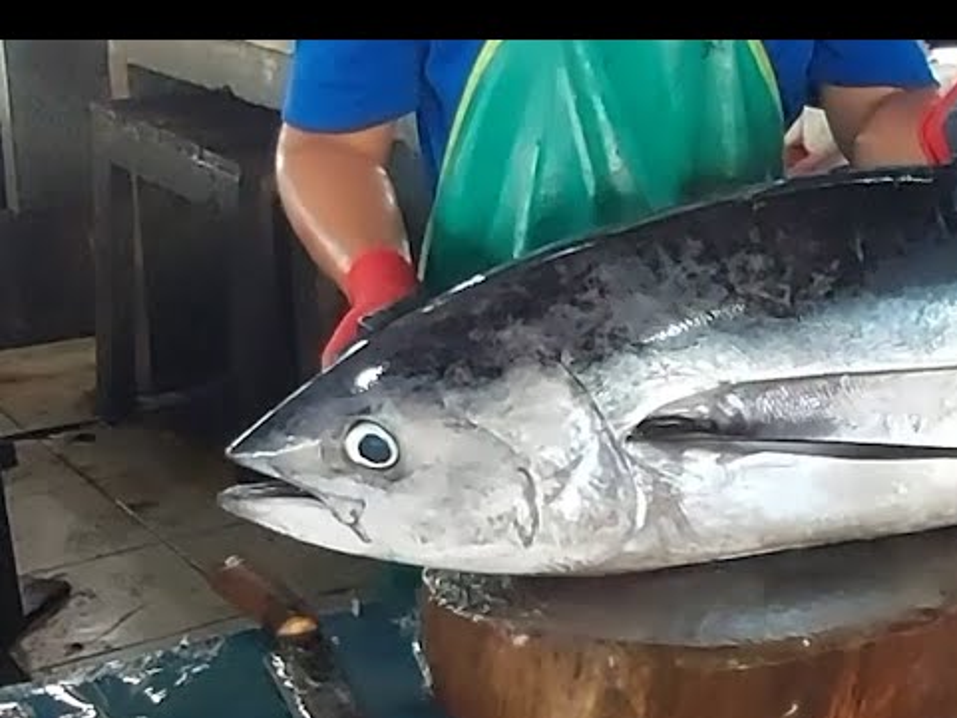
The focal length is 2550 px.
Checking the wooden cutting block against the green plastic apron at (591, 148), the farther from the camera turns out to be the green plastic apron.
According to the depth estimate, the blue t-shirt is 2.38 m from the camera.
